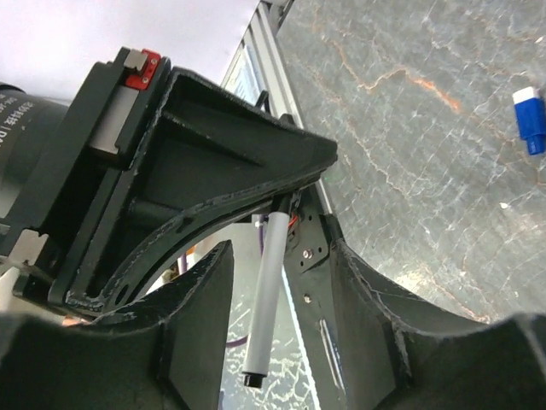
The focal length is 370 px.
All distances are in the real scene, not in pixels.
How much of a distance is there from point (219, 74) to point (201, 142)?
566mm

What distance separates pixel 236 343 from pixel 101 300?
20.75 inches

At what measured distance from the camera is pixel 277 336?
1.623 ft

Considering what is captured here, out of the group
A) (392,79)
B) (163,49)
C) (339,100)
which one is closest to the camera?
(392,79)

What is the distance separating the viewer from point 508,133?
24.1cm

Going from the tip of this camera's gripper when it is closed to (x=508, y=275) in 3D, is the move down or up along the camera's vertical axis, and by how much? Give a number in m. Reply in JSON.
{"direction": "down", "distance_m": 0.030}

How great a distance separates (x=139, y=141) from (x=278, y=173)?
5.8cm

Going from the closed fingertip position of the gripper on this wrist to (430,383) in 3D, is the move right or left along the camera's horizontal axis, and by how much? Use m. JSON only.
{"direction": "right", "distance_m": 0.020}

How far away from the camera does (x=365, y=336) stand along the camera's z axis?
8.5 cm

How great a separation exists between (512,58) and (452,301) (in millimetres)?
176

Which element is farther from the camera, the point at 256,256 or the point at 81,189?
the point at 256,256

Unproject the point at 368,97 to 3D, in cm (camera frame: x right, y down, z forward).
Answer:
(9.4, -10.5, 35.9)

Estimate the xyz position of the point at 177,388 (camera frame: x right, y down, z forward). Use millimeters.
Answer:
(-19, 36, 73)

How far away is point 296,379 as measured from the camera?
45.1 cm

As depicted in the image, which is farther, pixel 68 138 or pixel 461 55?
pixel 461 55

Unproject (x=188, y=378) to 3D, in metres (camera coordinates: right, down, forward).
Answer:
(-0.018, 0.038, 0.081)

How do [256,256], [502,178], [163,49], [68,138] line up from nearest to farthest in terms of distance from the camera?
[68,138] < [502,178] < [256,256] < [163,49]

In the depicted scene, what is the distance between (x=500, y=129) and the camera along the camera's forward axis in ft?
0.808

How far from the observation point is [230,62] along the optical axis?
0.657m

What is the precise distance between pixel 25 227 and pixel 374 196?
0.969ft

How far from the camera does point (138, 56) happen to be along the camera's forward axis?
5.51 inches

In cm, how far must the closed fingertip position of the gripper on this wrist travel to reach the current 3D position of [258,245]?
40.6

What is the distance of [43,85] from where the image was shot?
23.98 inches

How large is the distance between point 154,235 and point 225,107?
69mm

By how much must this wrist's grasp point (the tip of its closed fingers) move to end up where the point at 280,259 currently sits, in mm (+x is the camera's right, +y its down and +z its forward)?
(0, 6, 8)

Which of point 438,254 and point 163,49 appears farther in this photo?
point 163,49

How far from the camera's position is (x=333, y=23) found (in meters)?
0.411
